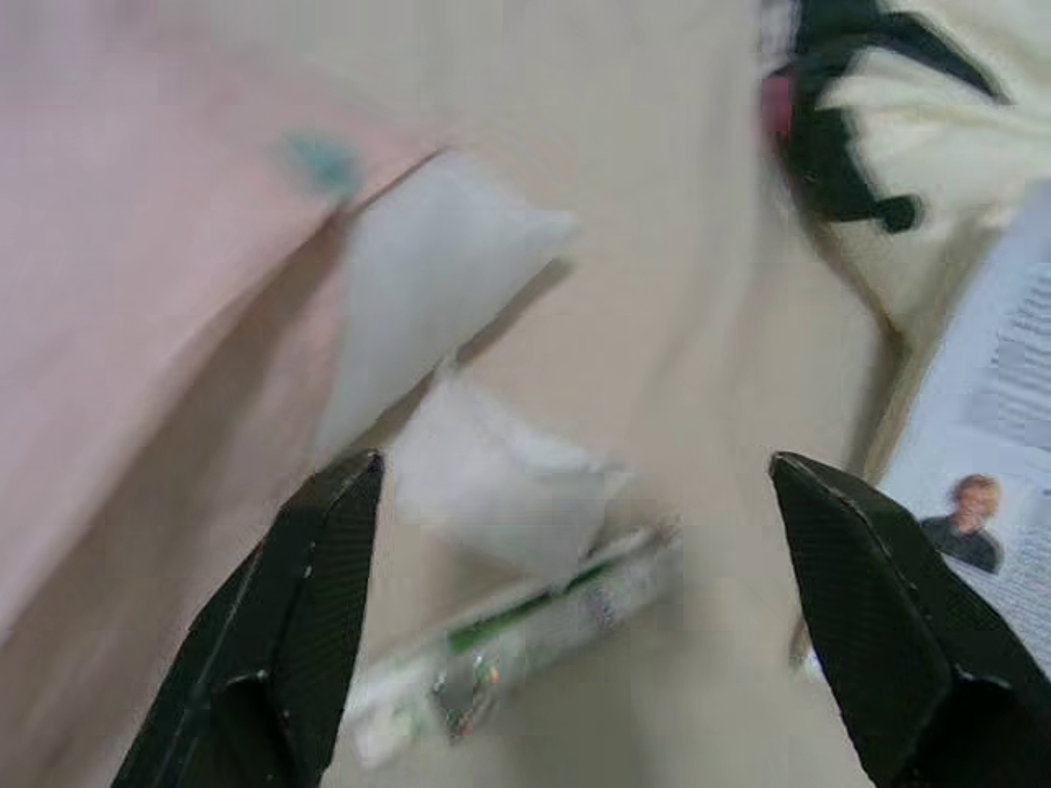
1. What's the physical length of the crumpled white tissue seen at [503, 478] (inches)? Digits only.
3.8
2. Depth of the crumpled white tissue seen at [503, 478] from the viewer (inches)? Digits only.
11.4
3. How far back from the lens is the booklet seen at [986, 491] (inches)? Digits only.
9.9
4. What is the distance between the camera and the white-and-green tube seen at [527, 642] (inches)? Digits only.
10.2
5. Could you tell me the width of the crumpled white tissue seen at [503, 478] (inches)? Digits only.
2.5
